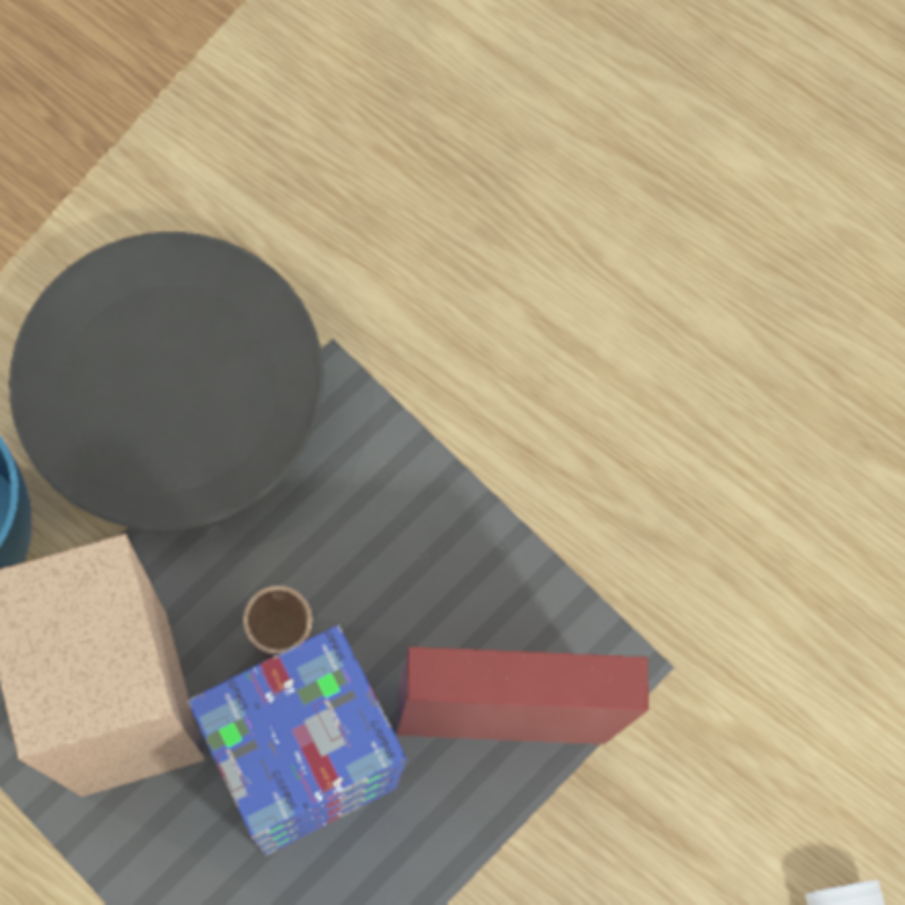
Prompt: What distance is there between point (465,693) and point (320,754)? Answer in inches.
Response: 3.4

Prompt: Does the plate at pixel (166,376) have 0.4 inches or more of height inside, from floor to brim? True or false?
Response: True

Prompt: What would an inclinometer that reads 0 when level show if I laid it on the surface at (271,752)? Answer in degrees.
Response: 0

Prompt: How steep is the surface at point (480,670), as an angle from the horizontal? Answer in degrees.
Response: 0

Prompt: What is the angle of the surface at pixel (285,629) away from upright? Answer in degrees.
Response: 90

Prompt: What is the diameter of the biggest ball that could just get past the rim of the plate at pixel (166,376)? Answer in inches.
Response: 7.8

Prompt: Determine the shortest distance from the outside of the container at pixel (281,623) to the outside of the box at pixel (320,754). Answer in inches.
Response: 0.7

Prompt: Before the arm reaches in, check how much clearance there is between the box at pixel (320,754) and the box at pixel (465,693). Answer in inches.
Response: 0.6

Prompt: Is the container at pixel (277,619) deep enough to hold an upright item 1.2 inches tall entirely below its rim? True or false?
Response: True

